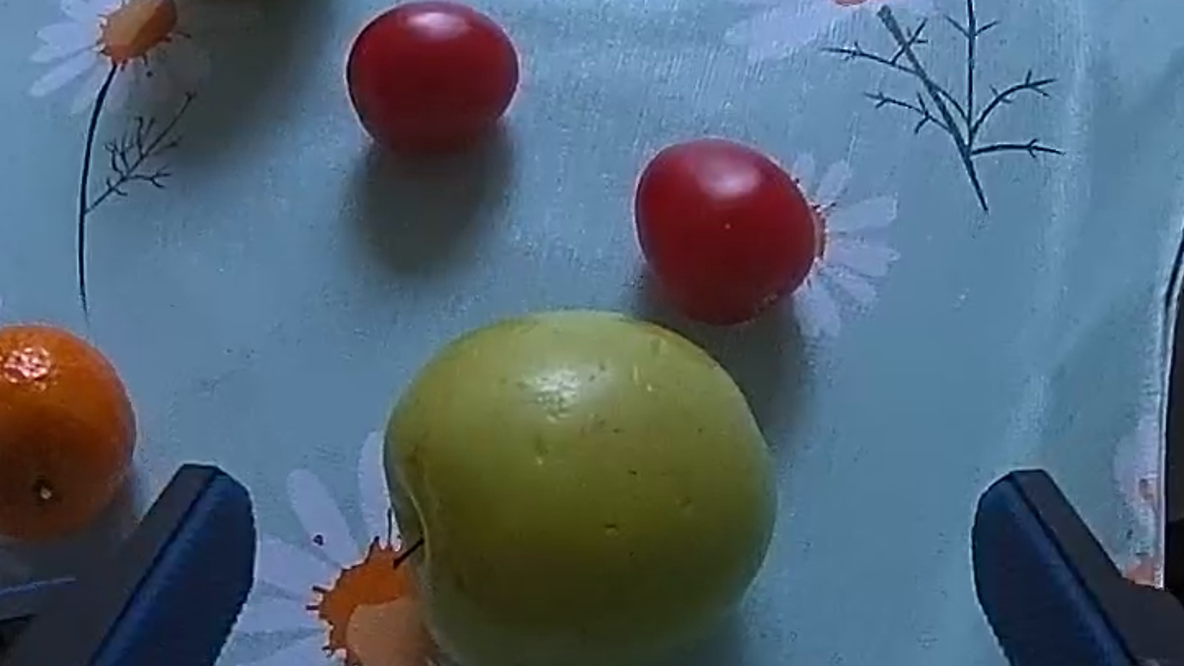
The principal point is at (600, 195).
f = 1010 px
Operator: Identify the large green apple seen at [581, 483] and give its position relative to the camera as x, y, z in cm, using the axes x right, y down, z forward.
Robot: -0.3, 3.3, 11.9
